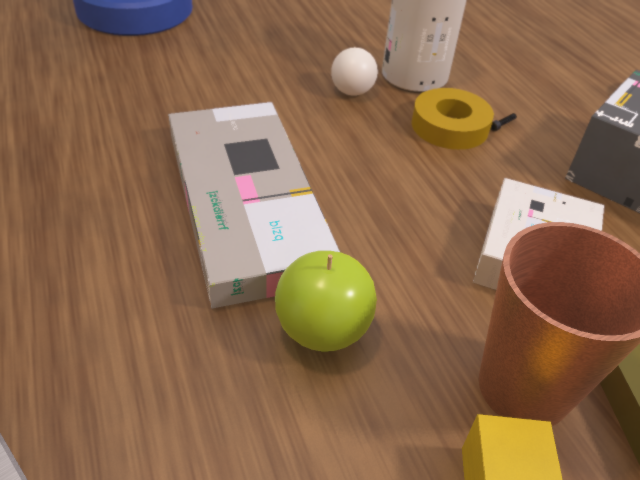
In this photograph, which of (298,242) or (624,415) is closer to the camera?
(624,415)

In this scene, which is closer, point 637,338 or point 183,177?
point 637,338

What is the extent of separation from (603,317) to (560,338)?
0.235 feet

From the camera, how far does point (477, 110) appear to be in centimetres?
54.6

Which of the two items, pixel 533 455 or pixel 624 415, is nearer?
pixel 533 455

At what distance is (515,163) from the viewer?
525 millimetres

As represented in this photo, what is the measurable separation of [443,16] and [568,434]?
1.188 feet

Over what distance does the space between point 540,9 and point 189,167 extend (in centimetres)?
52.1

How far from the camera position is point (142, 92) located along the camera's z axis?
570 millimetres

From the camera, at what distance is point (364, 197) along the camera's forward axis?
482 mm

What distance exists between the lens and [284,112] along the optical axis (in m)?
0.560

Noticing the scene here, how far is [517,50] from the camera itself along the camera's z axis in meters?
0.673

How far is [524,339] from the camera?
0.296 meters

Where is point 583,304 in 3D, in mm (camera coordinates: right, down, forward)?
(146, 36, 344)

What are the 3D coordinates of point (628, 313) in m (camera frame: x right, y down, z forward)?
(0.157, 0.037, 0.315)

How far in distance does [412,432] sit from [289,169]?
0.699ft

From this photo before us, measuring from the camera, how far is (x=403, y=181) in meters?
0.499

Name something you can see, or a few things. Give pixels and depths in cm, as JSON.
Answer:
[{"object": "cup", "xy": [576, 296], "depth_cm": 34.5}, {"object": "box", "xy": [245, 199], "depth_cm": 43.6}]
